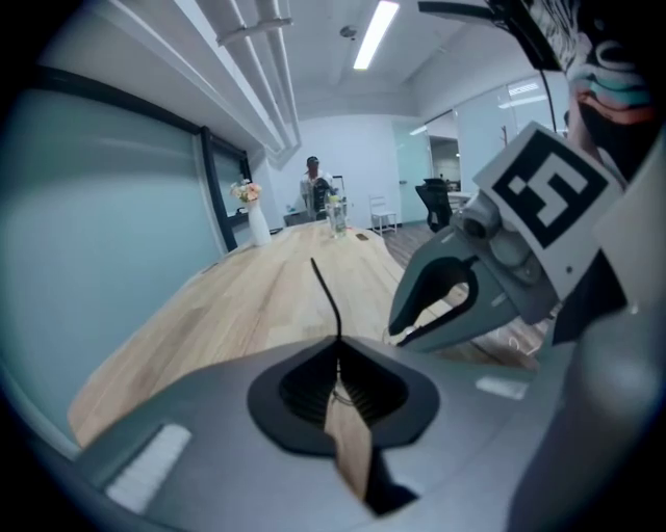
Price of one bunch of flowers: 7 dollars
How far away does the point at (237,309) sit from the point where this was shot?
0.285 m
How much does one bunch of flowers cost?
7 dollars
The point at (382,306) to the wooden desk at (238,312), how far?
0.270 m
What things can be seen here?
Wooden table, vase of flowers, grippers, black-and-white marker, white chair, black office chair, person, ceiling light
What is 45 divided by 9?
5
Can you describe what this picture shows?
A wide-angle view past grey gripper parts shows a long wooden table in a bright office, with a white vase of flowers on it and a person in the background.
